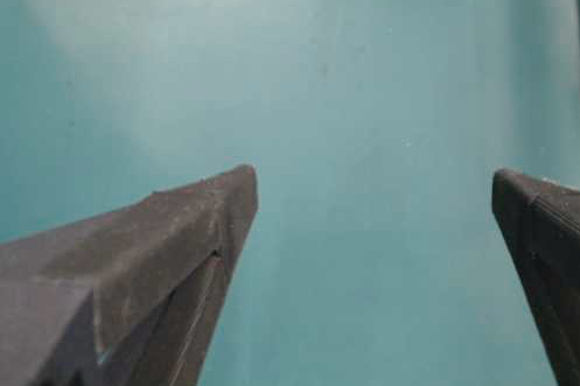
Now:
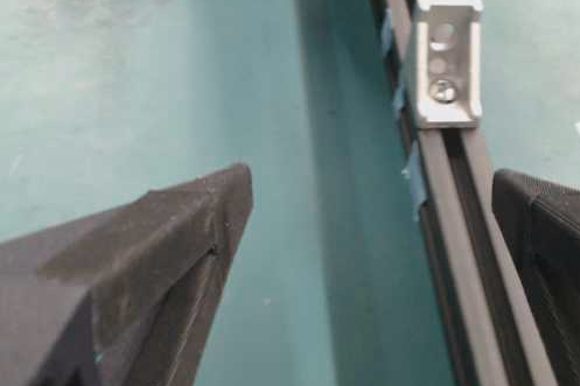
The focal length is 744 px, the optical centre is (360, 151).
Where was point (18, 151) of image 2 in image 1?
[343, 1]
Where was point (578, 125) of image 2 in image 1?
out of view
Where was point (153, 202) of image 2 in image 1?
on the gripper
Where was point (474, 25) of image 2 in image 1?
out of view
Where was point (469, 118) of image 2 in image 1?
out of view
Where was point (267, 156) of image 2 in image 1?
[543, 29]
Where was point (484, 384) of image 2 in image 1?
out of view
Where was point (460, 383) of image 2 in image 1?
out of view
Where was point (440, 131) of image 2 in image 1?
out of view
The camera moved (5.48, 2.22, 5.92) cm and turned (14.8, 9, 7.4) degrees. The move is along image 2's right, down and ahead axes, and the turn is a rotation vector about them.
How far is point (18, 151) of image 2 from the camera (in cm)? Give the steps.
Match in image 1: (343, 1)
Lens distortion: small
Without the rotation = (343, 1) rotated by (-14.8, -9, -7.4) degrees = (219, 205)
Disparity in x = 219 - 18 = 201 px
Pixels from centre = 219 - 360 = -141 px
Depth = (focal length · move right - pixels from centre · move ahead) / disparity = (744 · 5.48 - (-141) · 5.92) / 201 = (4077.12 - (-834.72)) / 201 = 4911.84 / 201 = 24.4 cm
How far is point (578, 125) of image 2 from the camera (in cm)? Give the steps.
Match in image 1: out of view, so can't triangulate
Estimated depth ≈ 27.6 cm
